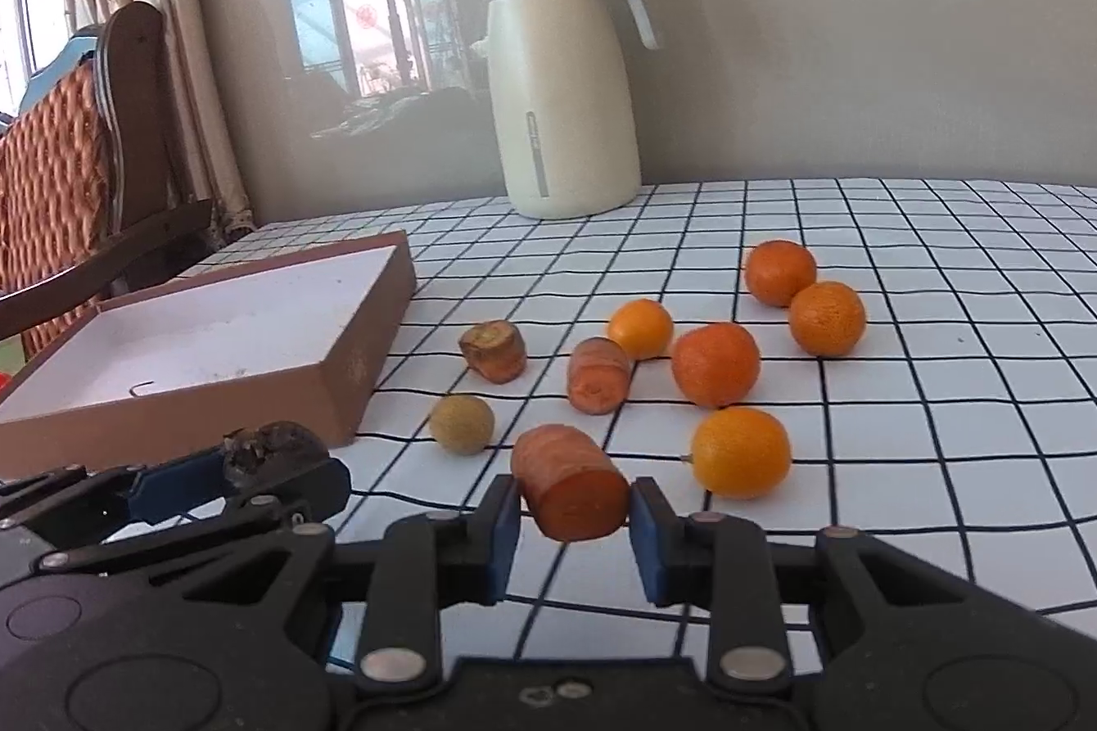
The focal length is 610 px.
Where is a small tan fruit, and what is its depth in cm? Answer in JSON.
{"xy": [460, 424], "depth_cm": 25.5}
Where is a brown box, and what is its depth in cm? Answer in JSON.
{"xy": [178, 364], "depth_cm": 39.9}
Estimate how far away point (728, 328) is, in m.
0.26
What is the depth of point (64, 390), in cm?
38.4
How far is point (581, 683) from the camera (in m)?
0.06
